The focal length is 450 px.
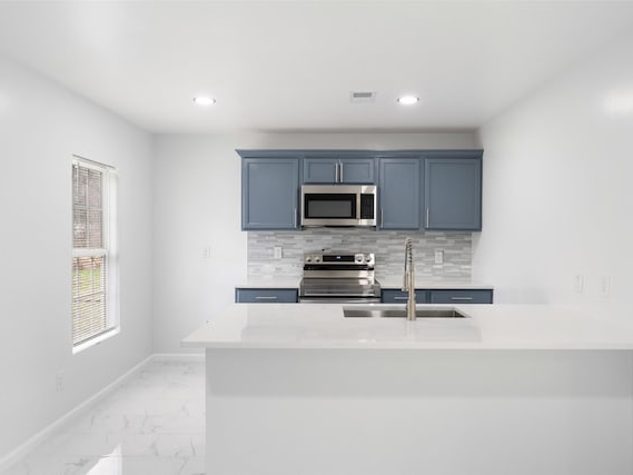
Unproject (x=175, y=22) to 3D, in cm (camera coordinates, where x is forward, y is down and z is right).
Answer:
(220, -104, -69)

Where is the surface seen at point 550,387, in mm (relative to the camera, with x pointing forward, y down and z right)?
(2134, 729, 1134)

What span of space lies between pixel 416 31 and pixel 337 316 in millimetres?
1533

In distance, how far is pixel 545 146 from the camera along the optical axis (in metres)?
2.94

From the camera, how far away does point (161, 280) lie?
4.68 meters

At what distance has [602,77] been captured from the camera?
2.34 metres

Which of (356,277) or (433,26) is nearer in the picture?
(433,26)

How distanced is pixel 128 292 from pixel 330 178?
84.9 inches

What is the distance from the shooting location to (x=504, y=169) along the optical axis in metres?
3.68

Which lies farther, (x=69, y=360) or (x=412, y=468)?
(x=69, y=360)

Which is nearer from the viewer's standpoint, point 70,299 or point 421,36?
point 421,36

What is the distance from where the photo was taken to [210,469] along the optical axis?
2.18 meters

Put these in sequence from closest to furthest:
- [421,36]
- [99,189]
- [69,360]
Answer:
[421,36], [69,360], [99,189]

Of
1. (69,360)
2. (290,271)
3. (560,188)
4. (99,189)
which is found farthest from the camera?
(290,271)

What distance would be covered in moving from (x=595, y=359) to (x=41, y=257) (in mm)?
3242

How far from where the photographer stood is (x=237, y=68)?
9.15 ft

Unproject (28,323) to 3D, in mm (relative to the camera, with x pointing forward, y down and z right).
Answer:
(2782, 521, -1749)

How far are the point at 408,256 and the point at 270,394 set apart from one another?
0.99 metres

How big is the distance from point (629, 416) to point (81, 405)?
348 cm

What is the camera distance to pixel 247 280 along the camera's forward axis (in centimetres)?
459

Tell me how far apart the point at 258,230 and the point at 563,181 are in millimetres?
2739

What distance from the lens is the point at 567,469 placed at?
6.99 feet

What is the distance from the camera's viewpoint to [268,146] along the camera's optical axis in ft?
15.2
